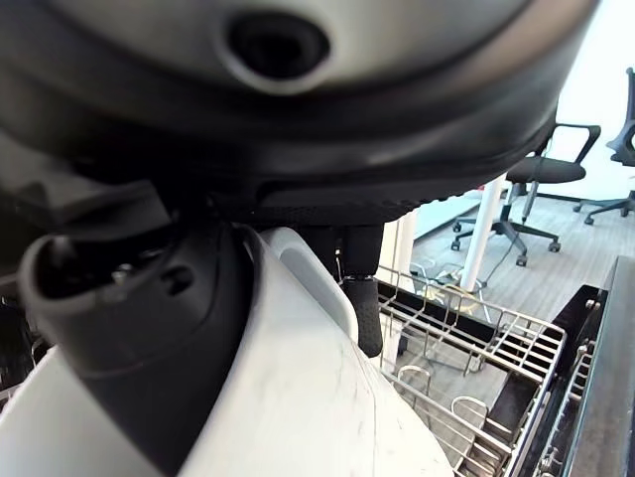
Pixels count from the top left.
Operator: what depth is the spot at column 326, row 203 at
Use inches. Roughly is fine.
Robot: Somewhere near 3 inches.
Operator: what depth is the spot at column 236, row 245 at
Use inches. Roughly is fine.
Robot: Somewhere near 3 inches.
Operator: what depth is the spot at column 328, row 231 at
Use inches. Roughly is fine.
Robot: Somewhere near 5 inches.
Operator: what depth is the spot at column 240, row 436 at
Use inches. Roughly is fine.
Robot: Somewhere near 2 inches.
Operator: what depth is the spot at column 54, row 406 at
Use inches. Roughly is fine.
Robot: Somewhere near 2 inches.
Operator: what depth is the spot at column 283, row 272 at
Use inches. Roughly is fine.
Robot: Somewhere near 3 inches.
